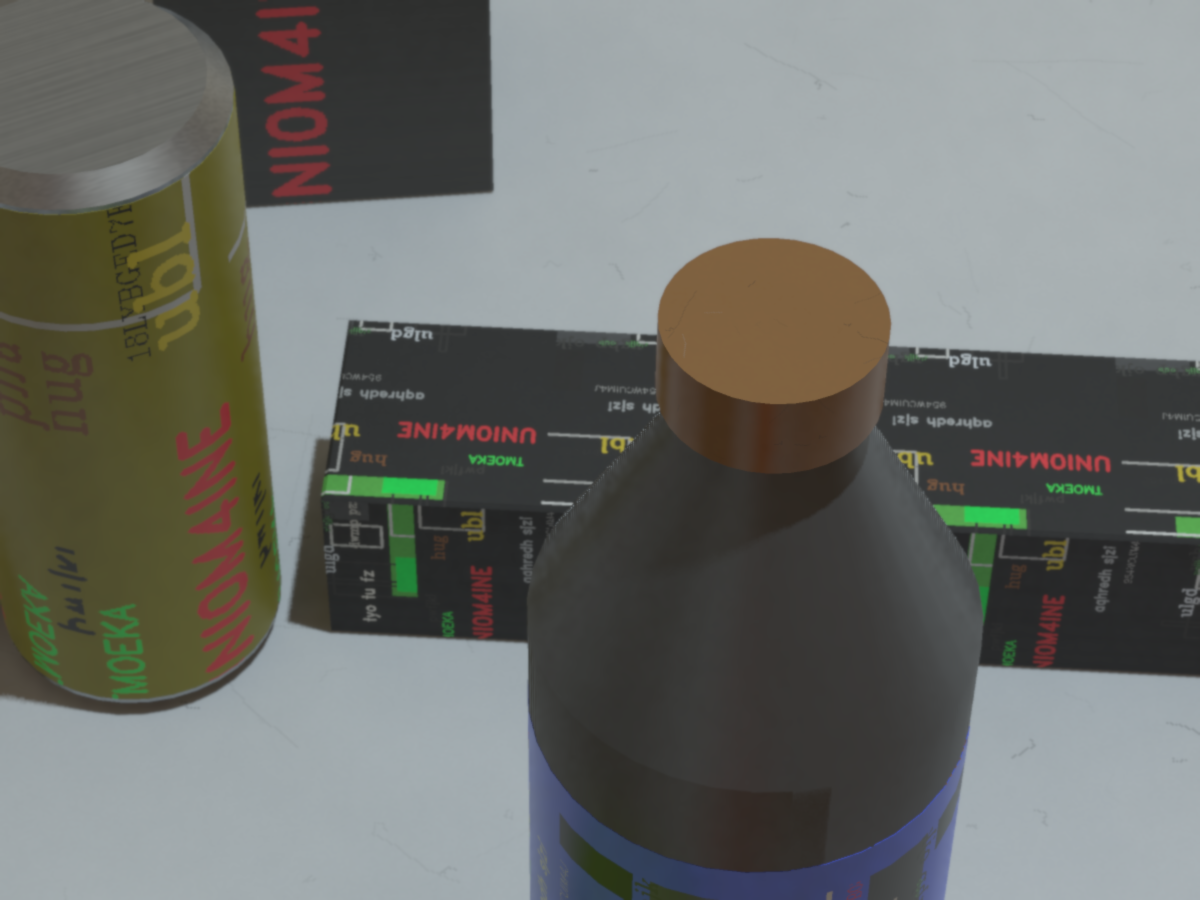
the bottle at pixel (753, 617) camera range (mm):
437
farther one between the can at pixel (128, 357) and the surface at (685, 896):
can at pixel (128, 357)
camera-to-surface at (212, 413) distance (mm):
572
